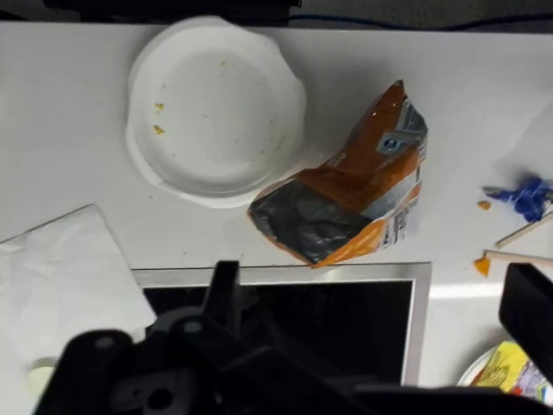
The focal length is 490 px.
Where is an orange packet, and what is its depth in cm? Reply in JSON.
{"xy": [361, 187], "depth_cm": 30.8}
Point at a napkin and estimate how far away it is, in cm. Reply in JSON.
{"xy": [62, 278], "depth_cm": 42.7}
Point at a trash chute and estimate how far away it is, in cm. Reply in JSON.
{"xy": [418, 321], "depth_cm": 48.1}
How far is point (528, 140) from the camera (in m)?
0.441
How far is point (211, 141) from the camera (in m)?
0.410
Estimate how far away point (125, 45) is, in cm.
38.1
